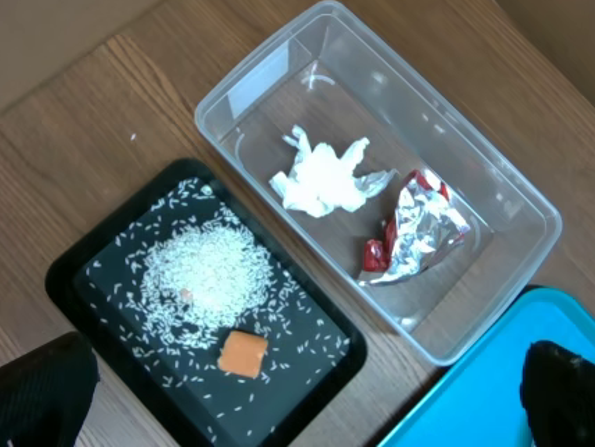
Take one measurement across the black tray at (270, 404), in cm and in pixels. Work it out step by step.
Physical span ≈ 19.8 cm
Edge pixels: (131, 389), (283, 250)
Span in pixels = √((283 − 131)² + (389 − 250)²) = 206 px
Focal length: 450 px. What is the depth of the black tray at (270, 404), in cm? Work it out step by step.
Depth = focal length × physical span ÷ span in pixels = 450 × 19.8 ÷ 206 = 43.3 cm
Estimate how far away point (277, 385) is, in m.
0.451
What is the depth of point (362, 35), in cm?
43.6
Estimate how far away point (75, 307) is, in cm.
44.1
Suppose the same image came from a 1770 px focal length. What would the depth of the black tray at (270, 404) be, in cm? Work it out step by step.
Depth = focal length × physical span ÷ span in pixels = 1770 × 19.8 ÷ 206 = 170.1 cm
